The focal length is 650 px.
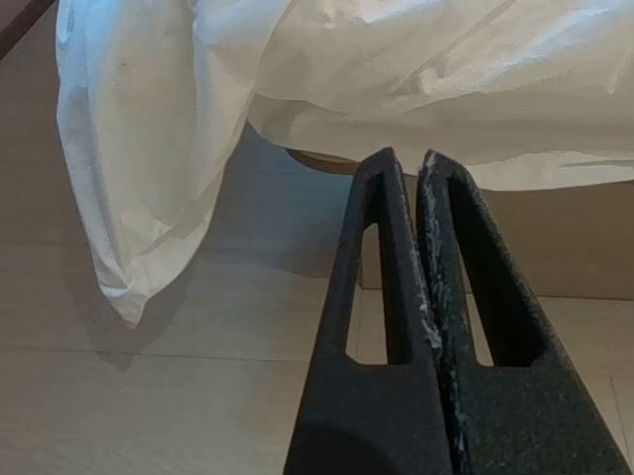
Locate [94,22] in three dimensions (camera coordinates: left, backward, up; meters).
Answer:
(0.184, -0.536, 0.179)

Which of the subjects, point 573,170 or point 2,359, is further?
point 2,359

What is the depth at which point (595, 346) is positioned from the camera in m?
0.843

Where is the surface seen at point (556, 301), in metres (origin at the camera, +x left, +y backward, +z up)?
(-0.337, -0.890, -0.090)

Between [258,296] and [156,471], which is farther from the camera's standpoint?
[258,296]

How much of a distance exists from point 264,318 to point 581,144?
49.3 centimetres

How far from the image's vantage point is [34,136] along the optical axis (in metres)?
1.243

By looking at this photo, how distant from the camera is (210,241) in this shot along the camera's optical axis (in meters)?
1.021

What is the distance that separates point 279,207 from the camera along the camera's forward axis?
106.0 cm

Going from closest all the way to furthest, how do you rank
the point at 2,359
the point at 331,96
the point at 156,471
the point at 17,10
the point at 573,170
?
the point at 331,96 < the point at 573,170 < the point at 156,471 < the point at 2,359 < the point at 17,10

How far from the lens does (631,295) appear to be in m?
0.878

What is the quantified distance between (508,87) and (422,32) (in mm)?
84

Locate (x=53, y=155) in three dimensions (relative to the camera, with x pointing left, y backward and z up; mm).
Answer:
(477, -1200, 152)

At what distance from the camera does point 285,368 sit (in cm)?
85.4

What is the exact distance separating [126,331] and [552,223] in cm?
58.7

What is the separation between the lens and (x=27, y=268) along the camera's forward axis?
1.015 m

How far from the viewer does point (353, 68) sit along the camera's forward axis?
0.513 meters

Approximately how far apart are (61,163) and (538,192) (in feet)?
2.793

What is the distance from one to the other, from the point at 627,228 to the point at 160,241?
547mm

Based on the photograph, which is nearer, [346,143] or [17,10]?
[346,143]

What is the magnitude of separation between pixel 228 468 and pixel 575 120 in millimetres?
543

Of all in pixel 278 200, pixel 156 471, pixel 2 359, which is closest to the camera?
pixel 156 471

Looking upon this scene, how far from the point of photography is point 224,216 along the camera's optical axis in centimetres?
105.6
